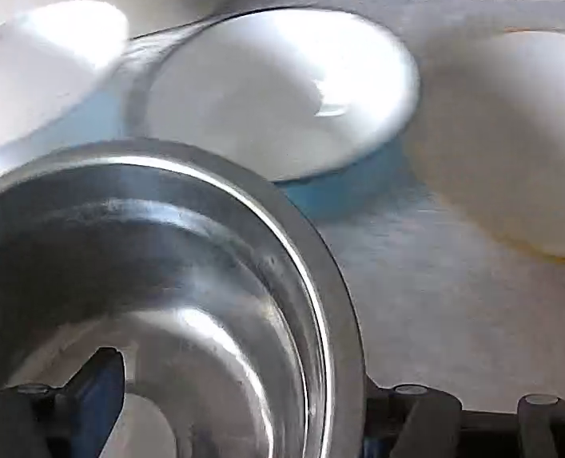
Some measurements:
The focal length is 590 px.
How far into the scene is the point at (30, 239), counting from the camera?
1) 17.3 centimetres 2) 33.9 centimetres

1

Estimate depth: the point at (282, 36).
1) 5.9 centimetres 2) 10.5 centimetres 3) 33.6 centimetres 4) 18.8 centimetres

3

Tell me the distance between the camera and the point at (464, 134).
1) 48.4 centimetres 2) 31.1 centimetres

2

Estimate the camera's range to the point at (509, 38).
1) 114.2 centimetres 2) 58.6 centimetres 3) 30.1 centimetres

3

